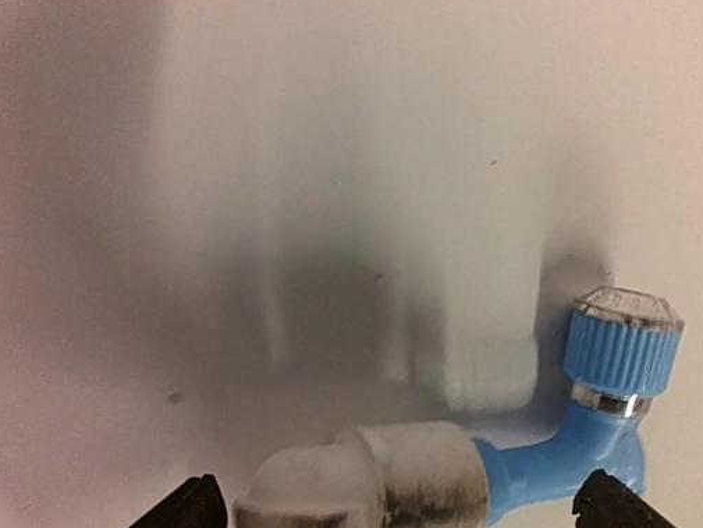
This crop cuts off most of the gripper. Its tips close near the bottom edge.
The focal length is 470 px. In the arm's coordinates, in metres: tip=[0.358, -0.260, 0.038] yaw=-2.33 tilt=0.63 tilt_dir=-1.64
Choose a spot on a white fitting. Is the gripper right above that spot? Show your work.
White fitting: at (398, 489)
Going straight down, the gripper lands at: (402, 499)
Gap right in the picture ≈ 0.000 m
Gap up in the picture ≈ 0.001 m
Picture right, in the arm's axes = (cos(yaw), sin(yaw)) = (cos(-2.33), sin(-2.33)) = (-0.688, -0.725)
Picture up, in the arm's axes = (-sin(yaw), cos(yaw)) = (0.725, -0.688)
Move = gap right × picture right + gap up × picture up = 0.000 × (-0.688, -0.725) + 0.001 × (0.725, -0.688) = (0.001, -0.001) m
New position = tip + move = (0.358, -0.260) + (0.001, -0.001) = (0.359, -0.261) m
Distance to move = √(0.001² + (-0.001)²) = 0.001 m
Lined up (within 0.02 m)? 0.001 < 0.02, so yes
